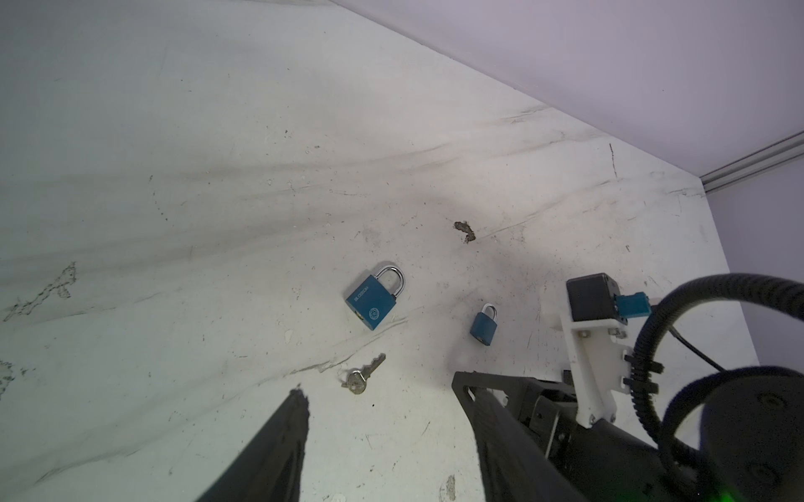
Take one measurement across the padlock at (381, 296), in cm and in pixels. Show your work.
Actual size: about 3.6 cm
Endpoints: (365, 280), (392, 307)
Size in pixels = sqrt((392 - 365)^2 + (307 - 280)^2) = 38 px
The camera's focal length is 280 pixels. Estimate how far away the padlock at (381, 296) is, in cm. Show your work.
Depth = focal length * actual size / size in pixels = 280 * 3.6 / 38 = 26.5 cm
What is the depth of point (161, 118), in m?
0.270
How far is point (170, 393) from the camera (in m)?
0.212
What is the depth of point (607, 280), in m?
0.189
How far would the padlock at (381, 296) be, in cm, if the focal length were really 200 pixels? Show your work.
Depth = focal length * actual size / size in pixels = 200 * 3.6 / 38 = 18.9 cm
